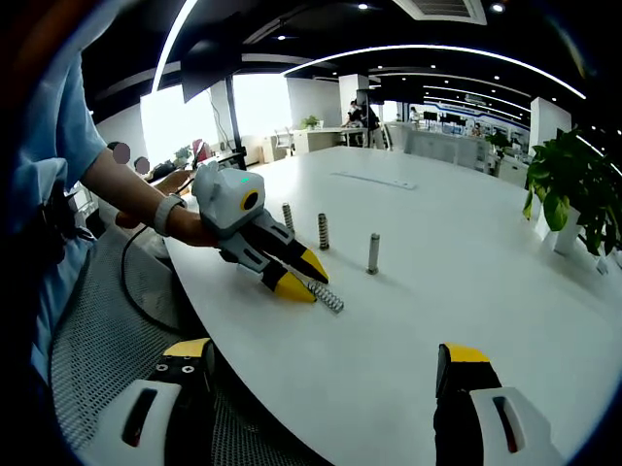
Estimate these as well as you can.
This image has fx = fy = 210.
Q1. I'd like the distance from the camera to the spot at (238,218). Measure in millimeters. Tell me briefly.
A1. It's roughly 219 mm from the lens.

Q2. Distance of the spot at (340,343) relative to the spot at (332,107), in millimeters? Tell me briefly.
A2. Straight line: 6052 mm.

Q3. what depth is the spot at (340,343) at
Measure in millimeters. Tell me briefly.
A3. 193 mm, roughly.

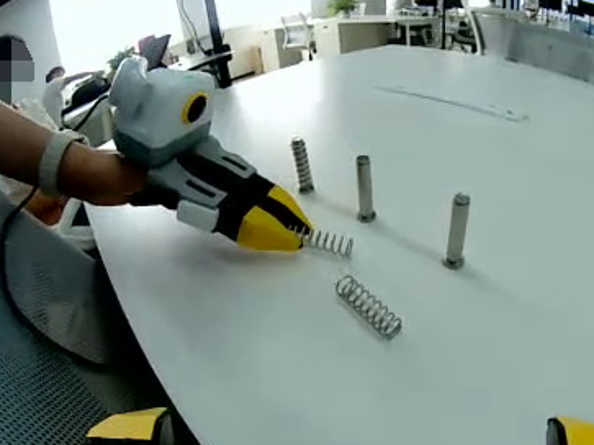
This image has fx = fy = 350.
Q4. I'd like the distance from the camera to the spot at (455,431). Measure in millimeters. Tell me briefly.
A4. It's roughly 141 mm from the lens.

Q5. Distance of the spot at (365,269) relative to the spot at (236,390), in millimeters? Tell me briefly.
A5. Straight line: 127 mm.

Q6. what depth is the spot at (236,390) at
Measure in millimeters. Tell me briefly.
A6. 189 mm, roughly.

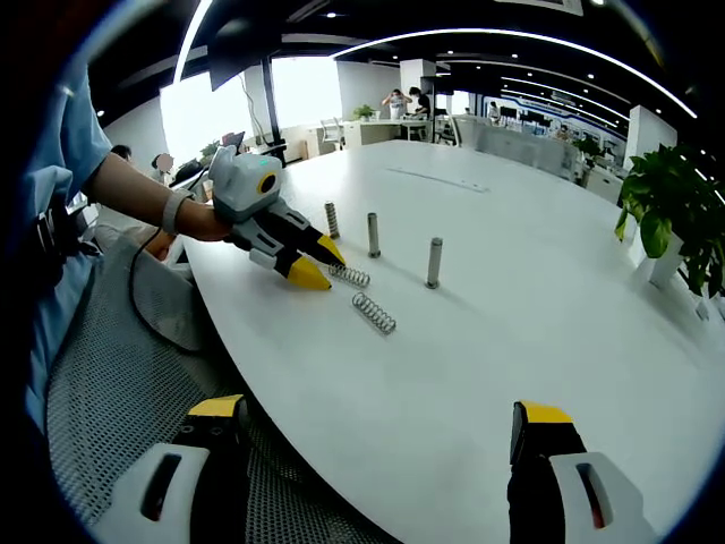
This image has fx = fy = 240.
Q7. I'd like the distance from the camera to the spot at (457,210). Measure in millimeters. Tell me briefly.
A7. It's roughly 411 mm from the lens.

Q8. Distance of the spot at (457,210) relative to the spot at (480,315), in millimeters? Tell me briefly.
A8. Straight line: 257 mm.

Q9. what depth is the spot at (454,133) at
Measure in millimeters. Tell me briefly.
A9. 1738 mm, roughly.

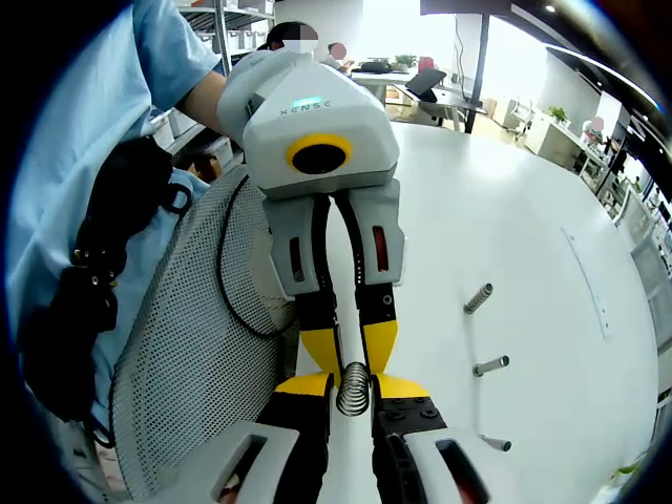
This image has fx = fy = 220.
Q10. I'd like the distance from the camera to the spot at (276,127). Measure in millimeters. Tell me briefly.
A10. It's roughly 66 mm from the lens.

Q11. Distance of the spot at (476,384) relative to the spot at (276,127), in millimeters? Tell me briefly.
A11. Straight line: 293 mm.

Q12. what depth is the spot at (476,384) at
Measure in millimeters. Tell me briefly.
A12. 204 mm, roughly.

